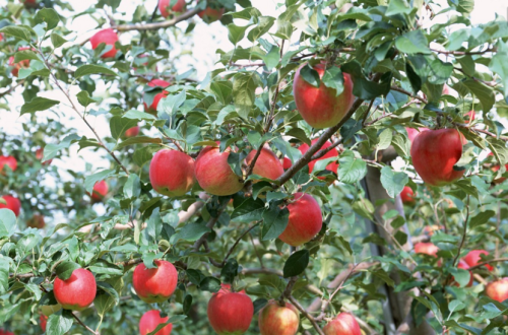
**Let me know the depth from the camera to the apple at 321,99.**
The camera is 104.7 cm from the apple at 321,99.

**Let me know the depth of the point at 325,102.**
The camera is 104.7 cm from the point at 325,102.

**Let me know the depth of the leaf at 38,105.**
The camera is 132.4 cm from the leaf at 38,105.

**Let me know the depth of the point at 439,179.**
The camera is 116.2 cm from the point at 439,179.

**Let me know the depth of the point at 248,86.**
The camera is 110.5 cm from the point at 248,86.

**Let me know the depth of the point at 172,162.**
The camera is 126.6 cm from the point at 172,162.

